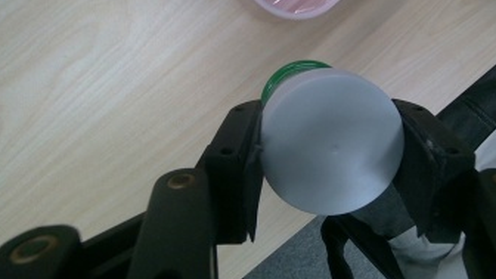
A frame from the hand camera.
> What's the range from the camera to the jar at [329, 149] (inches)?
Close to 3.5 inches.
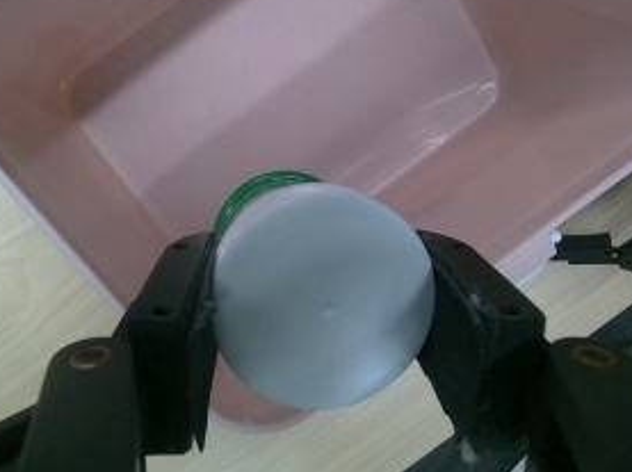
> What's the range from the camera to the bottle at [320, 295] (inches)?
Close to 3.5 inches.
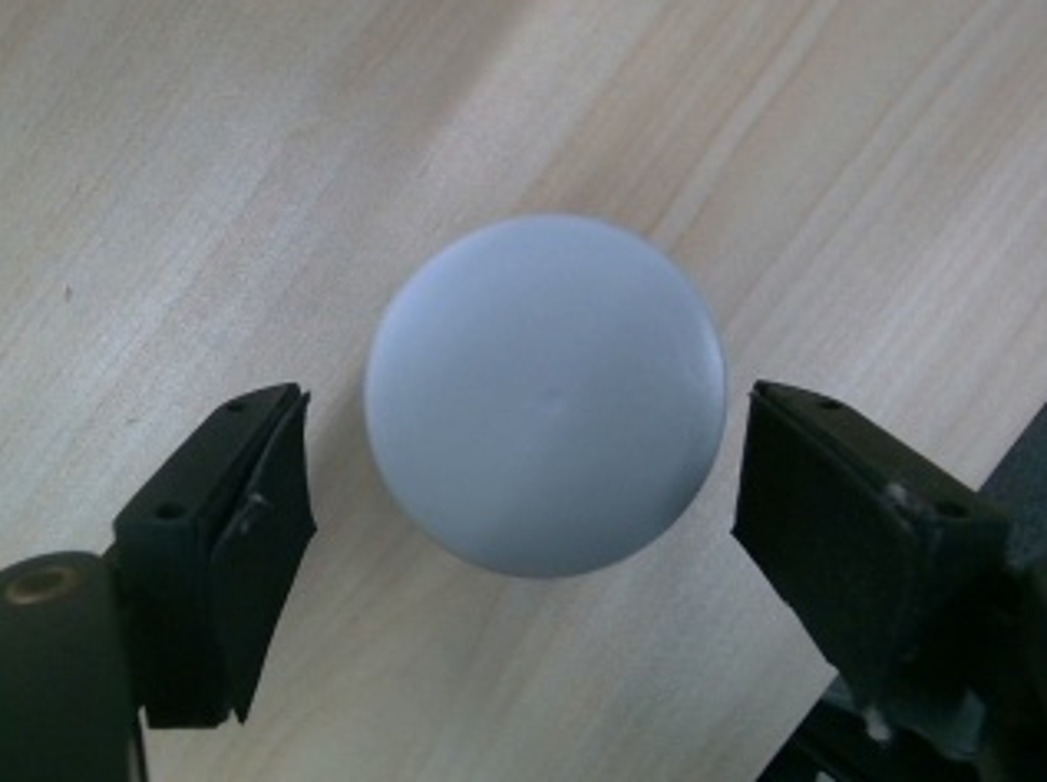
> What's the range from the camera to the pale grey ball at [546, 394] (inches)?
Close to 3.2 inches.
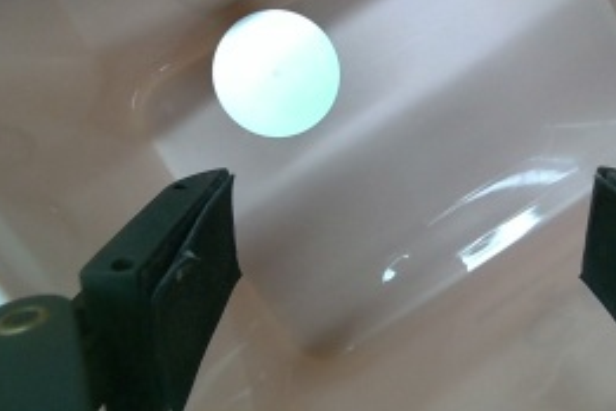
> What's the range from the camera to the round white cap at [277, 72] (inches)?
Close to 6.3 inches.
